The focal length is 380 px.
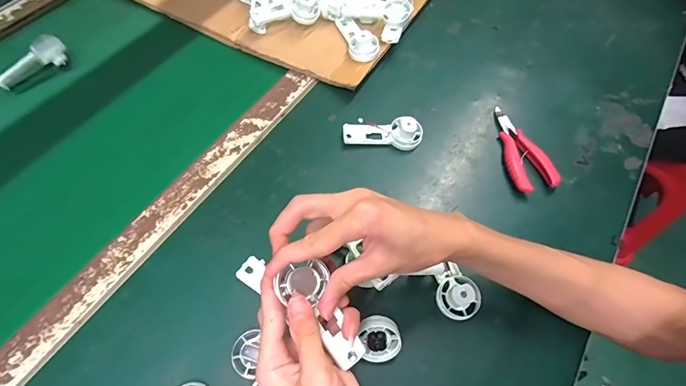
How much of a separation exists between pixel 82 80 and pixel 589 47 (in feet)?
2.378

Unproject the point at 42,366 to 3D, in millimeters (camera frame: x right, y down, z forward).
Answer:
(-265, 153, 343)

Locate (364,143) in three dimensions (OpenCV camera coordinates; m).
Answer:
(0.027, -0.059, 0.449)

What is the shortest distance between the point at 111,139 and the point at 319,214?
408 millimetres

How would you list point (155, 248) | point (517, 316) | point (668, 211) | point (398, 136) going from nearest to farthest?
point (517, 316) → point (155, 248) → point (398, 136) → point (668, 211)

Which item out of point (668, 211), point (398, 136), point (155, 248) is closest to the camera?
point (155, 248)

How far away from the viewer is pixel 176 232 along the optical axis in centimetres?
40.1

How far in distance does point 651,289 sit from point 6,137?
2.372 ft

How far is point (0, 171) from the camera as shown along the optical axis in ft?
1.552

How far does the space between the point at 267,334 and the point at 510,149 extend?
341 mm

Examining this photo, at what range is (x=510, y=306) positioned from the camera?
14.04 inches

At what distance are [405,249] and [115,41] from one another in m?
0.545

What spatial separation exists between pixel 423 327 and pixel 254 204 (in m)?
0.216

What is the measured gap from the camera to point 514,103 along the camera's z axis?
18.81 inches

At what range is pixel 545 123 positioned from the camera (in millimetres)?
468

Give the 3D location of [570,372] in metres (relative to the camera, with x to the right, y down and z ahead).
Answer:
(0.203, 0.160, 0.331)

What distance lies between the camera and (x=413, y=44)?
538 mm

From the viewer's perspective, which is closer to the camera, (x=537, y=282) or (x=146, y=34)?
(x=537, y=282)

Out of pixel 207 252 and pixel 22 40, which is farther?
pixel 22 40

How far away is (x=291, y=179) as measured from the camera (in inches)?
16.92

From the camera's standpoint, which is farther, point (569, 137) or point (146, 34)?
point (146, 34)

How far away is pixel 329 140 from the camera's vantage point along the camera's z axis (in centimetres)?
45.0

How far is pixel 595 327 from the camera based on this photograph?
323mm
